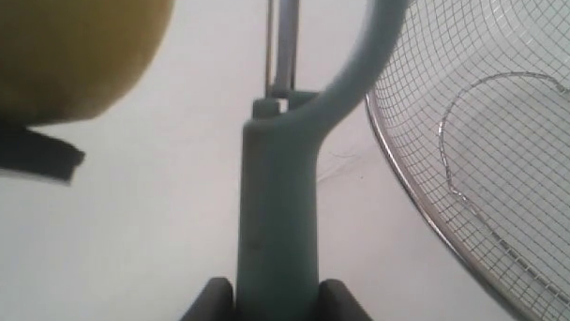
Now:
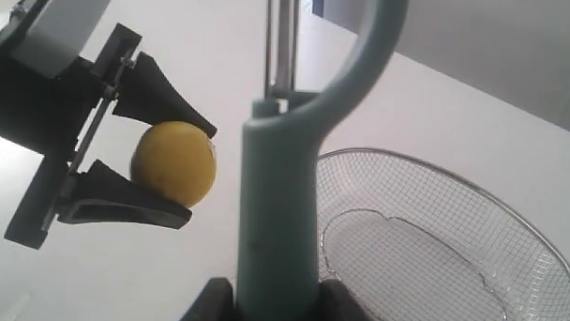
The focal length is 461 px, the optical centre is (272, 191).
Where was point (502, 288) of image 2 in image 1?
out of view
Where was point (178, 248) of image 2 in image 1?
[196, 146]
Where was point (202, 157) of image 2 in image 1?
out of view
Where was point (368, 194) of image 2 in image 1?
[535, 44]
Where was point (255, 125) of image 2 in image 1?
moved
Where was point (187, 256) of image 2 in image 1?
[211, 161]
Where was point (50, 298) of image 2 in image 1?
[9, 225]
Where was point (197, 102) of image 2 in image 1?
out of view
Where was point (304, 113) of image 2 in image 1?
moved
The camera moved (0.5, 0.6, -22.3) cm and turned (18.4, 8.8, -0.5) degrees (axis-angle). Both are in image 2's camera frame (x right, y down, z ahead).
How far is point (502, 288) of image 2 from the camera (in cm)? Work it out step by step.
Match in image 1: out of view, so can't triangulate
Depth ≈ 48.4 cm
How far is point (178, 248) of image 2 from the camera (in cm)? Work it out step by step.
Match in image 1: (196, 146)
Lens distortion: small
Without the rotation = (196, 146) rotated by (-18.4, -8.8, 0.5) degrees = (117, 296)
Disparity in x = 117 − 178 = -61 px
Pixels from centre = 117 − 272 = -155 px
Depth = (focal length × move right − pixels from centre × move ahead) ÷ disparity = (461 × 0.5 − (-155) × (-22.3)) ÷ (-61) = (230.5 − 3456.5) ÷ (-61) = -3226 ÷ (-61) = 52.9 cm
